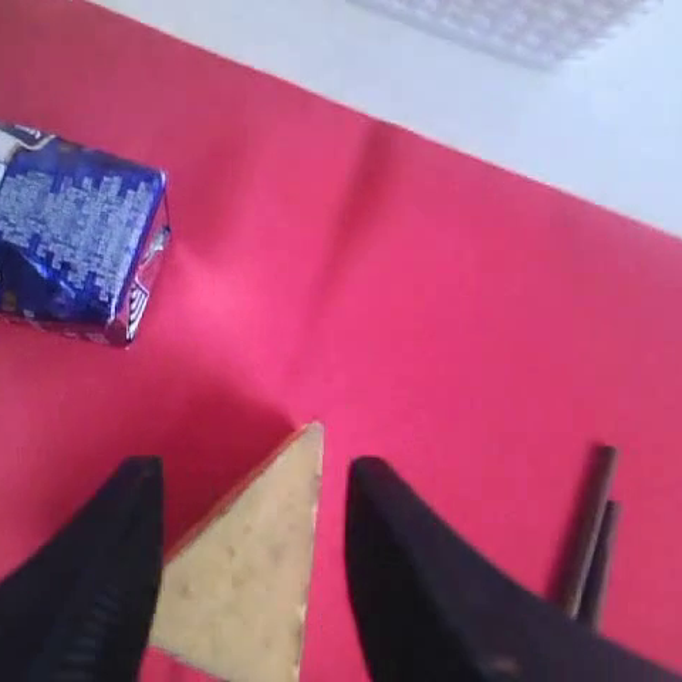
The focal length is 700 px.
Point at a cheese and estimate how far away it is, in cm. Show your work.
Location: (239, 583)
Opposite edges: (182, 542), (313, 556)
Apparent size = √((313 - 182)² + (556 - 542)²) = 132 px
True size ≈ 3.3 cm
Distance = focal length × true size / apparent size = 700 × 3.3 / 132 = 17.5 cm
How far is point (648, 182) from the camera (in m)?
0.236
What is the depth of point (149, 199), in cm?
17.6
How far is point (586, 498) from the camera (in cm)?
21.5
